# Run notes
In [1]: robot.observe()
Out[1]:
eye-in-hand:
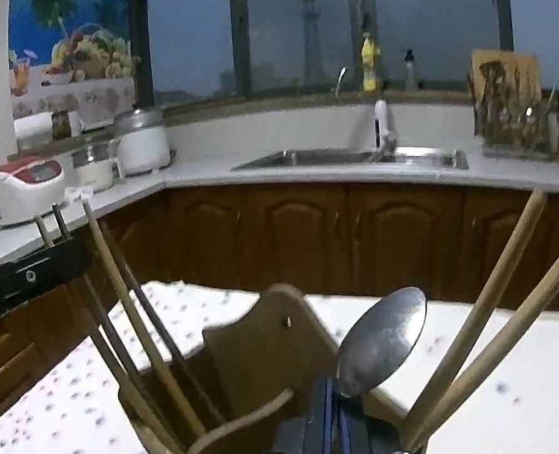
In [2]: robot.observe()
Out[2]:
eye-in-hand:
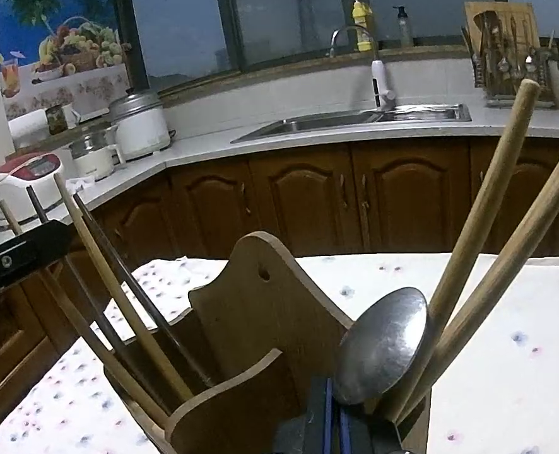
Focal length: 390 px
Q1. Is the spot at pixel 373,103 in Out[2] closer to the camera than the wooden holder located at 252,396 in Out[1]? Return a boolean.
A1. false

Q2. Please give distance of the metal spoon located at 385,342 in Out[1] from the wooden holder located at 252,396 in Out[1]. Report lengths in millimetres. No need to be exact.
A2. 134 millimetres

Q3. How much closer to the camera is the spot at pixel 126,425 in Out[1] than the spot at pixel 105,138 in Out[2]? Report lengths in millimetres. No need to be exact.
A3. 1153 millimetres

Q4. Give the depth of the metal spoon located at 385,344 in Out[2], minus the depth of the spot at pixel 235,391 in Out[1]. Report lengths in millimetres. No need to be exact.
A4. -123 millimetres

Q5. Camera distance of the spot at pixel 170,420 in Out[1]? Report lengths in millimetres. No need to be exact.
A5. 195 millimetres

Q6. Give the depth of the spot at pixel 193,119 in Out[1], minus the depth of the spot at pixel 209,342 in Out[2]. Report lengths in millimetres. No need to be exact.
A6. 1764 millimetres

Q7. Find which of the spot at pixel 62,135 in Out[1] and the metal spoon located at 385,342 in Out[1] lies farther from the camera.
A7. the spot at pixel 62,135 in Out[1]

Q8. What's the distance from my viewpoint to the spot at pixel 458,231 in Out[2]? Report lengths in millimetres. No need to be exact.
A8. 1122 millimetres

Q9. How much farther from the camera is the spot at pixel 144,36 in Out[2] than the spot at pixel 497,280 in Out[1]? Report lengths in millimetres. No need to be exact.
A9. 1968 millimetres

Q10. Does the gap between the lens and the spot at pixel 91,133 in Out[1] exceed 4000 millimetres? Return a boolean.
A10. false

